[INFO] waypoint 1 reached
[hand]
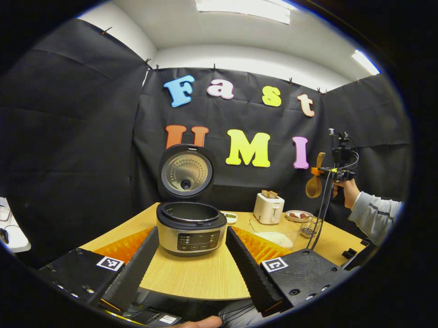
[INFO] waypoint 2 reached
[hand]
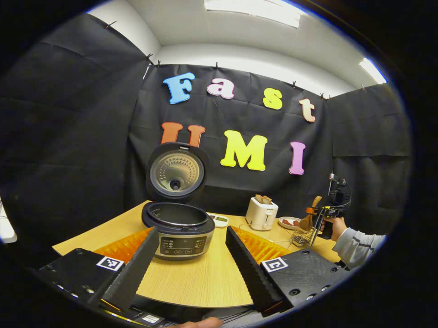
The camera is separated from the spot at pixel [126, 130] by 87.6 cm.
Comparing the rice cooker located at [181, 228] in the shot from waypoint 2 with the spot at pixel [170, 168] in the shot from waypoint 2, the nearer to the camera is the rice cooker located at [181, 228] in the shot from waypoint 2.
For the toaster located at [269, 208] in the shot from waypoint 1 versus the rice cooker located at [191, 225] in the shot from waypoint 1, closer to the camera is the rice cooker.
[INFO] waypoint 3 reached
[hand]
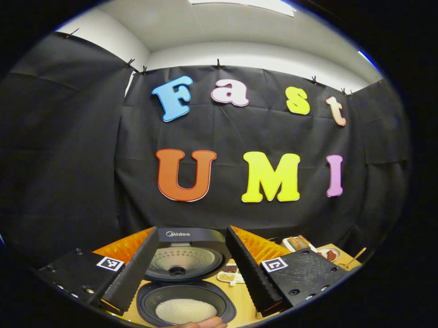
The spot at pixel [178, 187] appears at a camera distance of 69.0 cm.
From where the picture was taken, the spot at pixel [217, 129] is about 73.7 cm away.
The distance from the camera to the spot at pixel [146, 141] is 71.6 cm.
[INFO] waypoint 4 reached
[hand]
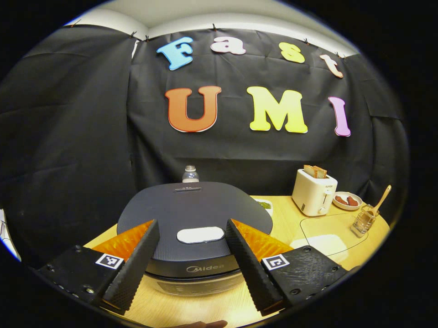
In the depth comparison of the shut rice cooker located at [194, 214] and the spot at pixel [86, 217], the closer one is the shut rice cooker located at [194, 214].
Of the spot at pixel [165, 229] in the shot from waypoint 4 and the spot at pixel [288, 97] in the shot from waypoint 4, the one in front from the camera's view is the spot at pixel [165, 229] in the shot from waypoint 4.
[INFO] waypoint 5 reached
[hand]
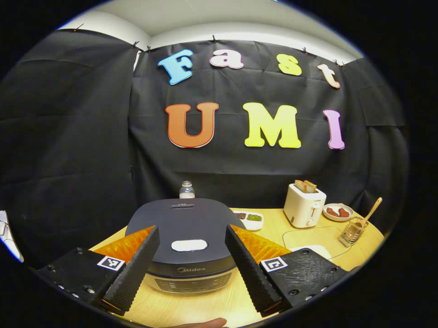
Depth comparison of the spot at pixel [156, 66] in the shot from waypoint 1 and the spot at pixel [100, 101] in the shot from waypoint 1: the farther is the spot at pixel [156, 66] in the shot from waypoint 1.
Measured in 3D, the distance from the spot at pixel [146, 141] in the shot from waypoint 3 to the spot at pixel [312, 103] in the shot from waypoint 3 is 105.0 cm.
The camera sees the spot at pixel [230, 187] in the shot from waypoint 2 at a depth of 98.9 cm.
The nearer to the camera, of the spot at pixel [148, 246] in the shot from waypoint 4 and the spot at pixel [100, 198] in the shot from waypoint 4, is the spot at pixel [148, 246] in the shot from waypoint 4.
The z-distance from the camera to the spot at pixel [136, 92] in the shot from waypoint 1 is 88.6 cm.
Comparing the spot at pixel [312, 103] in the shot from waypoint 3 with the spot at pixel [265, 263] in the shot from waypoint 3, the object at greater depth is the spot at pixel [312, 103] in the shot from waypoint 3.
